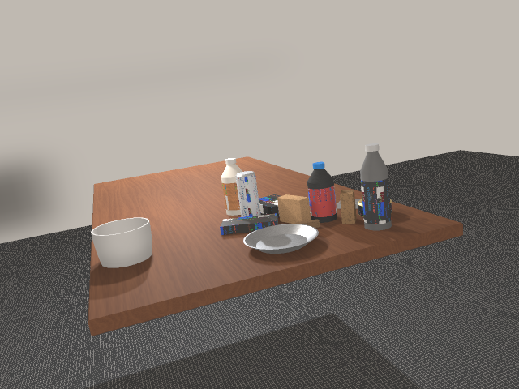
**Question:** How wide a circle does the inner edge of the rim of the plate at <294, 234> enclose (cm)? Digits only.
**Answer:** 16

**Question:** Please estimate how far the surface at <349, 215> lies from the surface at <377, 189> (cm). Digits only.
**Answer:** 12

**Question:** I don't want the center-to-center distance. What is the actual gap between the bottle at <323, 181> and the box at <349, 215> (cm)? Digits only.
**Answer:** 2

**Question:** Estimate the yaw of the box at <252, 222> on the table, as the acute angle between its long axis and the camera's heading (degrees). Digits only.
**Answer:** 85

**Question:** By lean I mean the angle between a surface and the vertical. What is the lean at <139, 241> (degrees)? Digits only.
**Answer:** 4

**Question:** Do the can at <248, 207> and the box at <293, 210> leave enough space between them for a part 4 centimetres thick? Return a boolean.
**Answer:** True

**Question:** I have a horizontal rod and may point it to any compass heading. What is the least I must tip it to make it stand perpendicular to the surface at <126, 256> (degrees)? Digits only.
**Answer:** 8

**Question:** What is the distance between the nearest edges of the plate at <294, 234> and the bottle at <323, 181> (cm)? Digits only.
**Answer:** 8

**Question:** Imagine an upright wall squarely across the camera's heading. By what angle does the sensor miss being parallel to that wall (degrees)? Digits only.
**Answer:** 13

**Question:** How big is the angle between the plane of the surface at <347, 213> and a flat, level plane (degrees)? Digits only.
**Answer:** 90

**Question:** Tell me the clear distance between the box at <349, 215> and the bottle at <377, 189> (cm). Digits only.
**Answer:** 3

